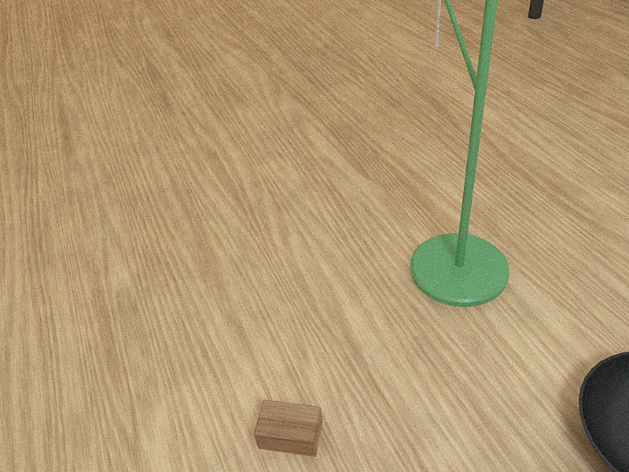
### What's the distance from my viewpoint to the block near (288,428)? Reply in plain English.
The distance from the camera to the block near (288,428) is 545mm.

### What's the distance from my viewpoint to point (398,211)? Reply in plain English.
The distance from the camera to point (398,211) is 814mm.

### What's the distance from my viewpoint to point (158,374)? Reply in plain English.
The distance from the camera to point (158,374) is 644mm.

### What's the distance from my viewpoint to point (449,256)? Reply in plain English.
The distance from the camera to point (449,256) is 720mm.

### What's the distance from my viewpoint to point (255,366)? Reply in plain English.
The distance from the camera to point (255,366) is 639mm.

